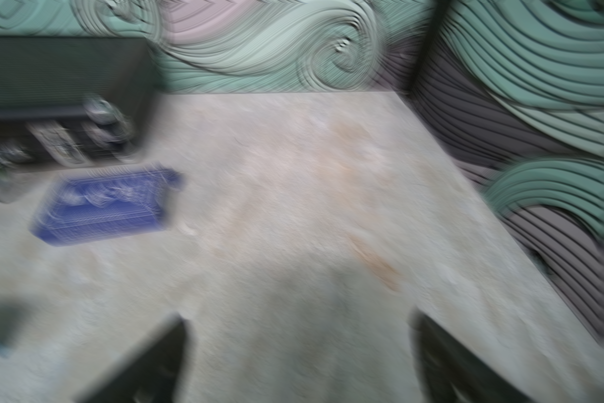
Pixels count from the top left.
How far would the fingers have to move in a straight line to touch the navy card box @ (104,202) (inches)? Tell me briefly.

Measured at the fingertips, my distance to the navy card box @ (104,202) is 8.1 in.

